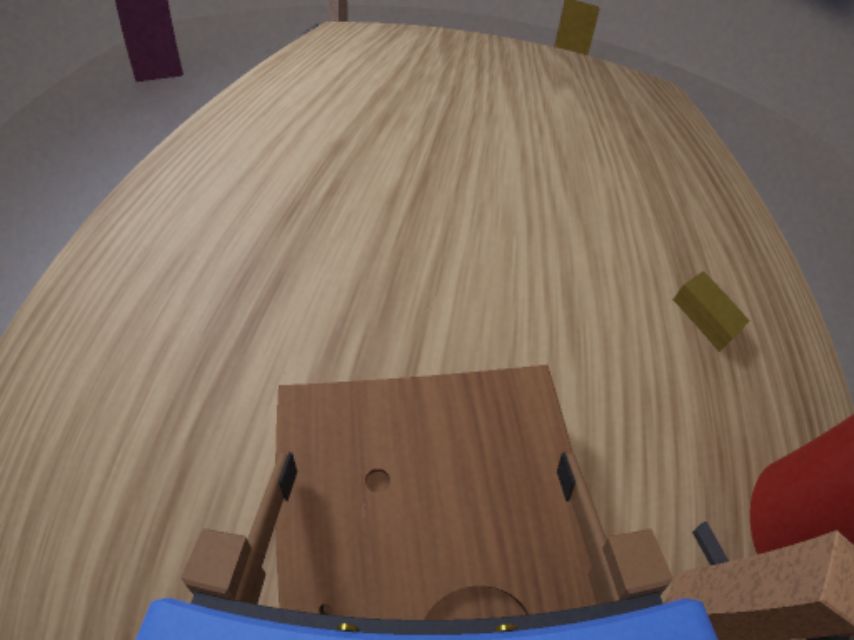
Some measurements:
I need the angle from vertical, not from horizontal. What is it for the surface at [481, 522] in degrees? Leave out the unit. 90
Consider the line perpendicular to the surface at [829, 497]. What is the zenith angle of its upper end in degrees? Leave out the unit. 90
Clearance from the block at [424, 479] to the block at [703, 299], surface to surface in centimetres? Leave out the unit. 13.9
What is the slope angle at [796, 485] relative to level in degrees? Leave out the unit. 90
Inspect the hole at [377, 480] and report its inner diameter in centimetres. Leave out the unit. 0.9
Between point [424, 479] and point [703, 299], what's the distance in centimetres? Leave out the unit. 21.4
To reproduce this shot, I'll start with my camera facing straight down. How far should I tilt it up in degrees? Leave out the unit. 36
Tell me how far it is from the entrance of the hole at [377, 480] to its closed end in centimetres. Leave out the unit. 0.4
